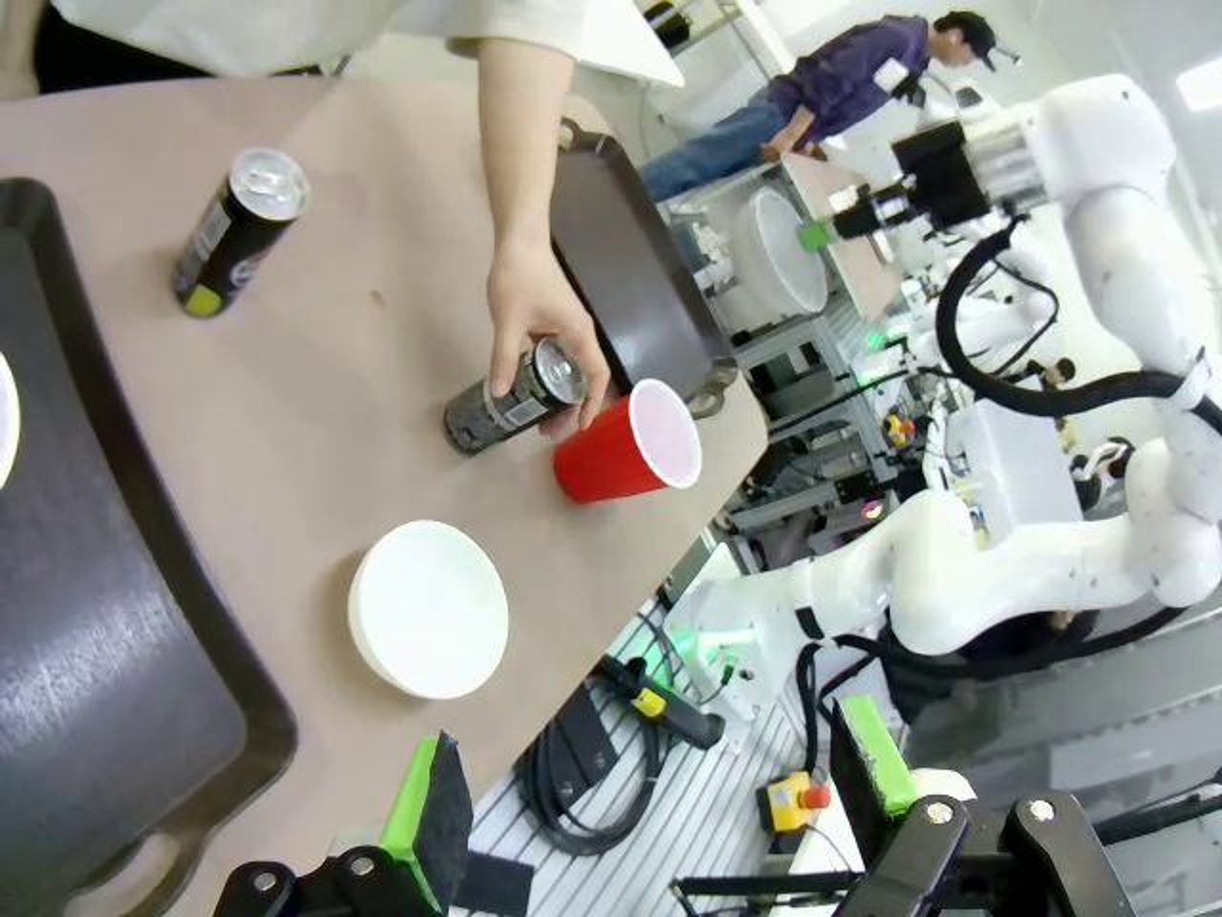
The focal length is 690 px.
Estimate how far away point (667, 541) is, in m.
0.726
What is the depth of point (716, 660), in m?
0.909
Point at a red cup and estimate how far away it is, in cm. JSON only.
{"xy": [642, 444], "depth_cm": 54.1}
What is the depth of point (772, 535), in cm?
287.5
